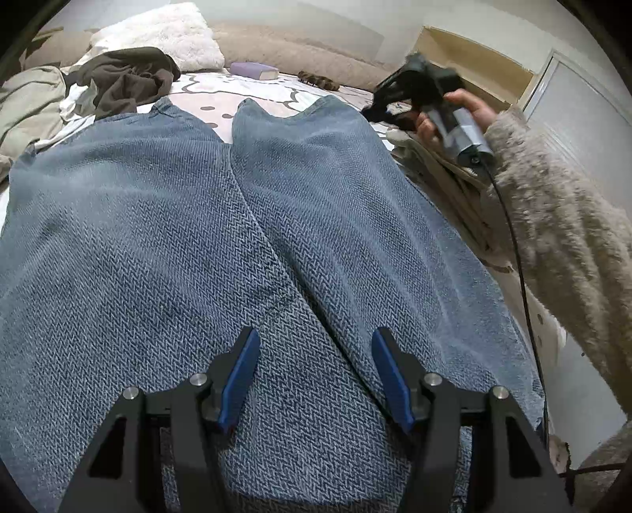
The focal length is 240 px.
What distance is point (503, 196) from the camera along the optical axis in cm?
18.7

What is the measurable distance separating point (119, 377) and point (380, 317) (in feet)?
0.462

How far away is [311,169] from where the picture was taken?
206 millimetres

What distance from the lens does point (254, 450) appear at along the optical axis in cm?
8.2

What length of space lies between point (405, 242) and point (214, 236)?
0.140 metres

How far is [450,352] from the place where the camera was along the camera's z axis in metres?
0.146

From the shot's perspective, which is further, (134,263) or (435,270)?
(435,270)

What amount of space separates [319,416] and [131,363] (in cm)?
9.1

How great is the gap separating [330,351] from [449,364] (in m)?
0.091

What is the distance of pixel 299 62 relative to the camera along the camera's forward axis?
661 mm

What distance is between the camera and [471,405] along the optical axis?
0.062 m

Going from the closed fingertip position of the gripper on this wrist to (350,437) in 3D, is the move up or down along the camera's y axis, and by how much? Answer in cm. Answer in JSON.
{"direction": "down", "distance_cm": 4.4}

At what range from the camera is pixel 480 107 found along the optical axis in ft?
0.617

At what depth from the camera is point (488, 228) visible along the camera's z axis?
0.846ft

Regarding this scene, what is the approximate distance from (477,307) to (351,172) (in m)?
0.176

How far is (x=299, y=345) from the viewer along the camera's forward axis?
113 mm

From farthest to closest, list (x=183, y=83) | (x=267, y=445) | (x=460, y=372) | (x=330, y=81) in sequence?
(x=330, y=81) > (x=183, y=83) > (x=460, y=372) > (x=267, y=445)

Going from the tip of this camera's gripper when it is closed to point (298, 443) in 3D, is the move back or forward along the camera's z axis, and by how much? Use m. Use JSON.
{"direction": "back", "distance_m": 0.042}

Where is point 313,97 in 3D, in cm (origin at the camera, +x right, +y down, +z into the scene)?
(0.0, -46.2, 53.2)

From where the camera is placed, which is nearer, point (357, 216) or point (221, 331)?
point (221, 331)

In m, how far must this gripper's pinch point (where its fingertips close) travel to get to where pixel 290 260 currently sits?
0.043

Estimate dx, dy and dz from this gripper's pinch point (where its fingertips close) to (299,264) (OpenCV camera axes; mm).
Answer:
(-7, -38, 4)

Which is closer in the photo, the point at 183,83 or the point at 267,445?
the point at 267,445

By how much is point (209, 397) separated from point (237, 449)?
0.037 metres

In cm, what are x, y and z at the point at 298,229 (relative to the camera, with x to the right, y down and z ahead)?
(-0.9, -2.5, 14.7)

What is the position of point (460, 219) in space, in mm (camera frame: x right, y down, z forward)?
(216, -75, 303)

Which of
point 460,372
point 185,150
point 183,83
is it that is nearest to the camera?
point 460,372
